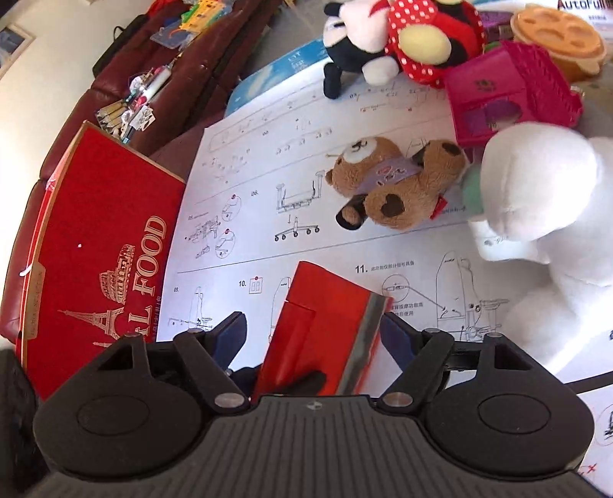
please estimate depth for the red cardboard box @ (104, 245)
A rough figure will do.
Approximately 30 centimetres.
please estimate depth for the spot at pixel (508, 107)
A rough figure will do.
Approximately 17 centimetres.
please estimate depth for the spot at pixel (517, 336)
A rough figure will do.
Approximately 11 centimetres.
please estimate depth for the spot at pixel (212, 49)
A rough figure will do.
Approximately 124 centimetres.
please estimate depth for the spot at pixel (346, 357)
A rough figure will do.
Approximately 16 centimetres.
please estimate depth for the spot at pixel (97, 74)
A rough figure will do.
Approximately 126 centimetres.
